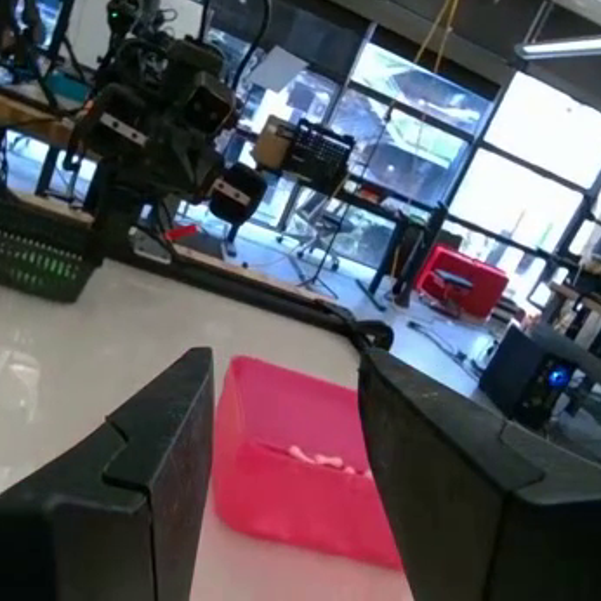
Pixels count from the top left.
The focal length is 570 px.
The distance from the fingertips to the pink bin at (294, 502) is 263 mm.
